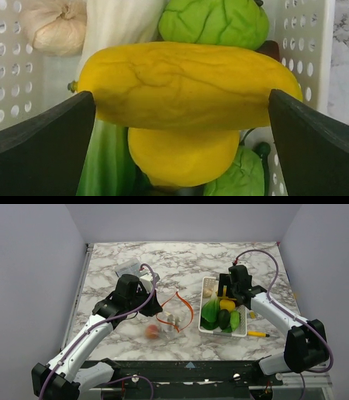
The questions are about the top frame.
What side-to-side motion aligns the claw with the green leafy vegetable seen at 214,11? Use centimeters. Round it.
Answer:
right 2 centimetres
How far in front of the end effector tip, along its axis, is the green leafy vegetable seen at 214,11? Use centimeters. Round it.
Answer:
6 centimetres
